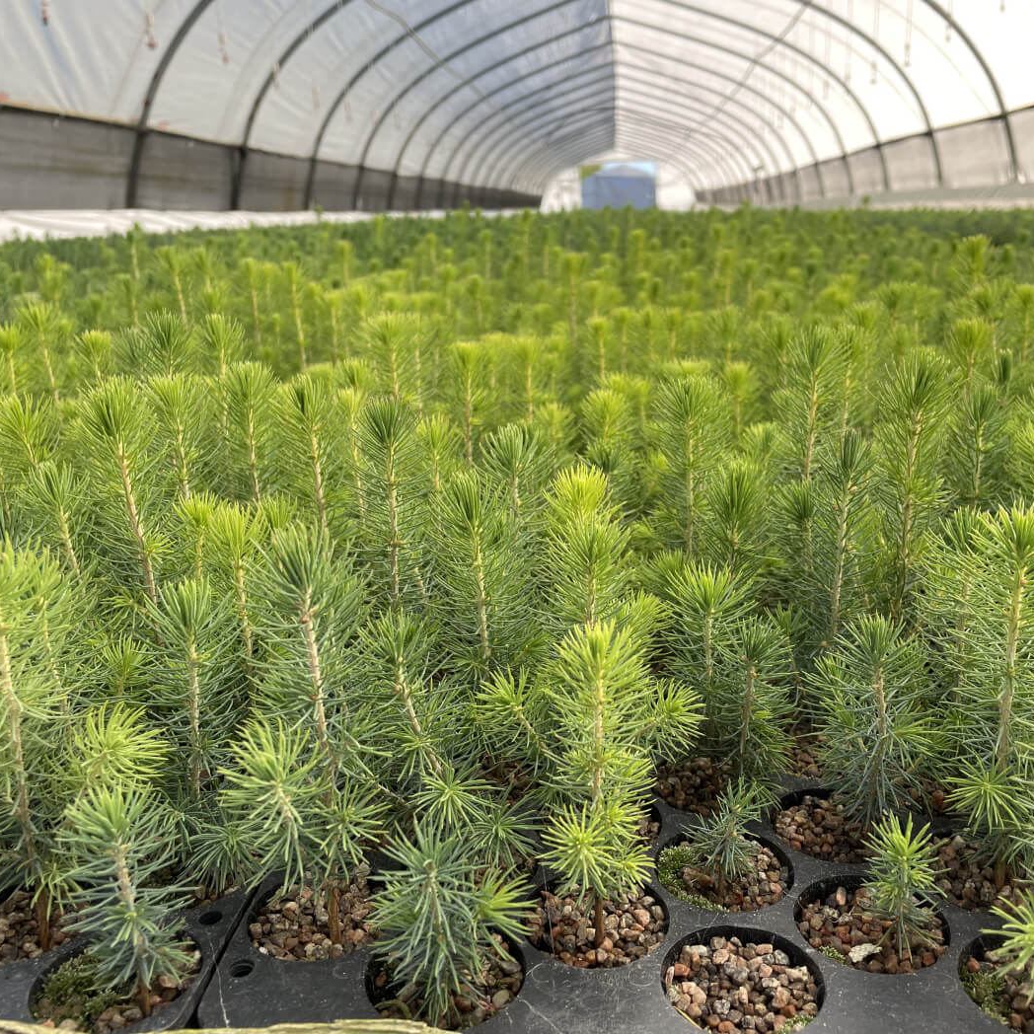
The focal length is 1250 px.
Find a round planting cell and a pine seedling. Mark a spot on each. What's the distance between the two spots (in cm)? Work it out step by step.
Round planting cell: at (863, 930), depth ≈ 37.1 cm
Pine seedling: at (909, 466), depth ≈ 39.1 cm
Gap in the image plane ≈ 14.0 cm
Depth gap = 39.1 - 37.1 = 2.0 cm
Straight-line distance = √(gap in the image plane² + depth gap²) = √(14.0² + 2.0²) = 14.1 cm
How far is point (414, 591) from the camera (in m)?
0.383
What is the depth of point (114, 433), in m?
0.379
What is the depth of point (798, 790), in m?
0.389
